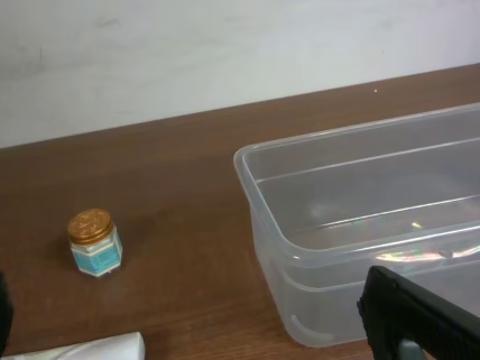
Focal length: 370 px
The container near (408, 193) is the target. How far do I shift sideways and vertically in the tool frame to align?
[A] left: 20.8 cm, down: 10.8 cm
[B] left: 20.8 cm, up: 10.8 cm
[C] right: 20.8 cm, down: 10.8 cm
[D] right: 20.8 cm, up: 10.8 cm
C
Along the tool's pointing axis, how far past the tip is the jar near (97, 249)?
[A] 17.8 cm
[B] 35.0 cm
A
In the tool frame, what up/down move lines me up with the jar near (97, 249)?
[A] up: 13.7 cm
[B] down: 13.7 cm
B
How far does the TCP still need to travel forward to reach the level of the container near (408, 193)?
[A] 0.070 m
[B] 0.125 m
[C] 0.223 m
C
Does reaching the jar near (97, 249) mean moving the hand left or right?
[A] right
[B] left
B
